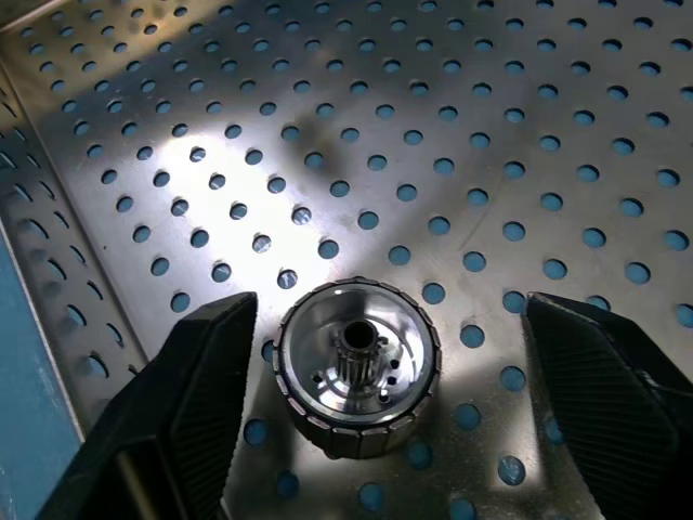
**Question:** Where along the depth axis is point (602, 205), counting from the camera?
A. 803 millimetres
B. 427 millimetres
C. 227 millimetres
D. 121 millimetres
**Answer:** D. 121 millimetres

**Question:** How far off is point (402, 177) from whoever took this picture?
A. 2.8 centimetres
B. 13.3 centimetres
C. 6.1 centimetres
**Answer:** B. 13.3 centimetres

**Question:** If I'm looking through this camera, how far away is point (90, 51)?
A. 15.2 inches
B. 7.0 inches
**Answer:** B. 7.0 inches

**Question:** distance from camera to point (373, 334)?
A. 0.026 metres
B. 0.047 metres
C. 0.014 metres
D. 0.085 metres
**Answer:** D. 0.085 metres

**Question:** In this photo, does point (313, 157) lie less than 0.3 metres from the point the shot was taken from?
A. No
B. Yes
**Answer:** B. Yes

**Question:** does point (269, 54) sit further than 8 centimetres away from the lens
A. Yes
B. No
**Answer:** A. Yes

